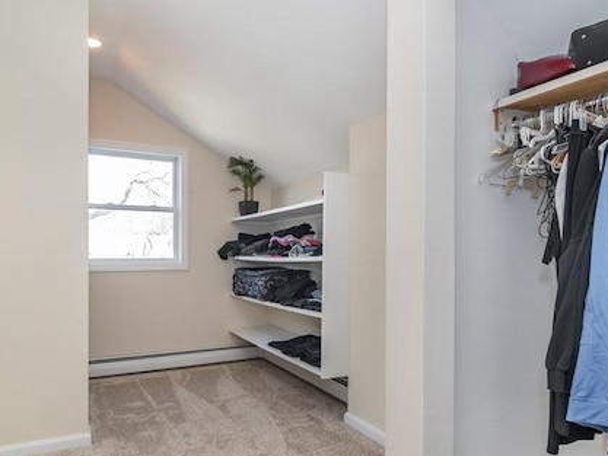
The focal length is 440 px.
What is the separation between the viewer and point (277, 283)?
3.46 m

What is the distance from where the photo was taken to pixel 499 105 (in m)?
1.50

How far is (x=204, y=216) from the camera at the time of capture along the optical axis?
13.6ft

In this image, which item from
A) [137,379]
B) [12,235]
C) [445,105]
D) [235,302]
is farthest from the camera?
[235,302]

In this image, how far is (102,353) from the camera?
368 centimetres

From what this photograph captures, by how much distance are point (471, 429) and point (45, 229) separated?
2.23 m

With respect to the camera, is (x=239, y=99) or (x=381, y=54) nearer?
(x=381, y=54)

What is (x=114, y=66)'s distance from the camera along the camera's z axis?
3.50 metres

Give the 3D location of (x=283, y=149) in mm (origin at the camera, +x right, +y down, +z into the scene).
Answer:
(-149, -581, 3328)

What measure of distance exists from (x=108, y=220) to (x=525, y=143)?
11.3 ft

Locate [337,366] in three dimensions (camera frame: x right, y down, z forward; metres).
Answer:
(0.21, 0.85, 2.66)

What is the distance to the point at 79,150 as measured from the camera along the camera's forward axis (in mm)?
2442

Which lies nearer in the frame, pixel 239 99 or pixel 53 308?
pixel 53 308

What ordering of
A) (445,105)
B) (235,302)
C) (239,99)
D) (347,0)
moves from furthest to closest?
(235,302), (239,99), (347,0), (445,105)

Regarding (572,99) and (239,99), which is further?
(239,99)

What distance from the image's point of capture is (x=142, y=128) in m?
3.94

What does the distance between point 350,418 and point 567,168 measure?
1919 millimetres

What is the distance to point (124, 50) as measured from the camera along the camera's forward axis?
3187 mm

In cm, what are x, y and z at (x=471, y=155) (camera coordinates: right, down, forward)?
(56, -24, 147)

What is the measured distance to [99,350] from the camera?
12.1 ft

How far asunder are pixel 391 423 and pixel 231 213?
3120 mm

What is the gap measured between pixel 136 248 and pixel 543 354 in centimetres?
337

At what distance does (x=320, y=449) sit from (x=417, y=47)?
1925 mm
